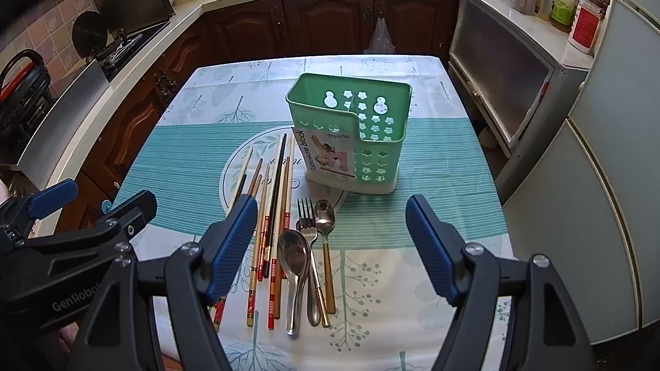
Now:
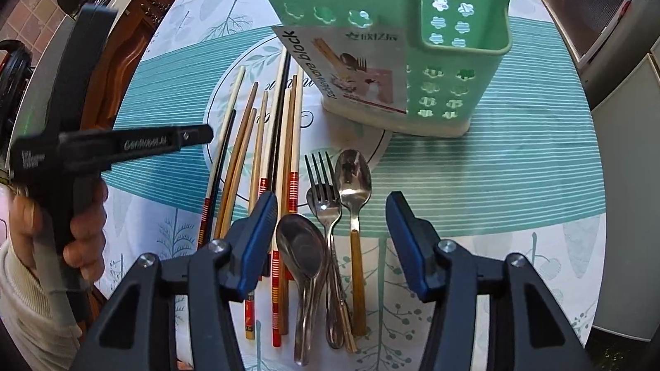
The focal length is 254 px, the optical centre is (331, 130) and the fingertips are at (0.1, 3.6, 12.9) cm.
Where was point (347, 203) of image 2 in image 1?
[320, 230]
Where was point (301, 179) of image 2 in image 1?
[292, 217]
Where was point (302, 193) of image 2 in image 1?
[292, 224]
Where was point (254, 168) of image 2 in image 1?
[260, 210]
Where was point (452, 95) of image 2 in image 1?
[378, 166]
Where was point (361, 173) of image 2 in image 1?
[330, 212]
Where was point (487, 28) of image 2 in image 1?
[402, 130]
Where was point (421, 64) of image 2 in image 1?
[360, 149]
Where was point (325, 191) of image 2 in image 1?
[307, 222]
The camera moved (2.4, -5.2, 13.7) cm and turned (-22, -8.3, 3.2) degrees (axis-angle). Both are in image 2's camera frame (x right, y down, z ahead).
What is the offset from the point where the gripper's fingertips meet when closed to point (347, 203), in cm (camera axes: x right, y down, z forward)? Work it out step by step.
In image 1: (320, 230)
Lens distortion: too large to triangulate
Depth ≈ 18.2 cm
Right of the camera ≈ 1.1 cm
Down from the camera ≈ 5.4 cm
Offset = (right, down, depth) − fingertips = (1.1, 5.4, 18.2) − (0.1, 3.6, 12.9) = (1.0, 1.8, 5.3) cm
Between the fingers? no
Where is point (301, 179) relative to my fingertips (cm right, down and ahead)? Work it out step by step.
In image 1: (292, 217)
Lens distortion: too large to triangulate
Depth ≈ 20.8 cm
Right of the camera = (x − centre x) × depth ÷ focal length = (301 − 331) × 20.8 ÷ 254 = -2.5 cm
Down from the camera = (y − centre y) × depth ÷ focal length = (179 − 130) × 20.8 ÷ 254 = 4.0 cm
Offset = (right, down, depth) − fingertips = (-2.5, 4.0, 20.8) − (0.1, 3.6, 12.9) = (-2.6, 0.4, 7.9) cm
Between the fingers? no
